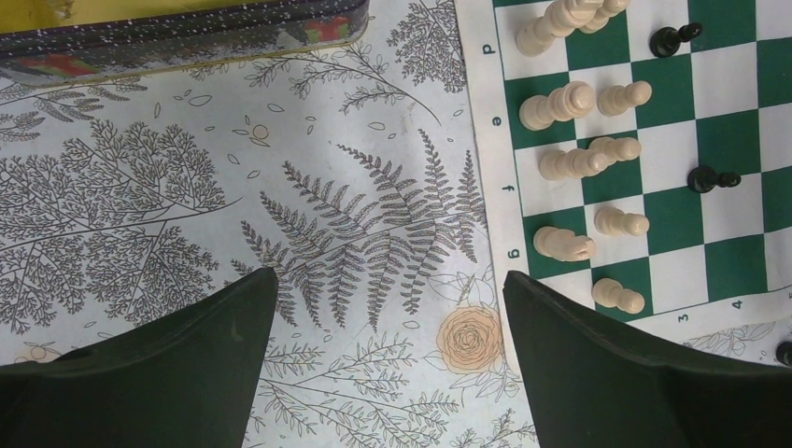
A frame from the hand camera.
left or right from the jaws to the chessboard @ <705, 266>:
right
the black pawn @ <667, 39> lateral offset from the jaws:
right: 147 mm
sensor-to-chessboard distance:
240 mm
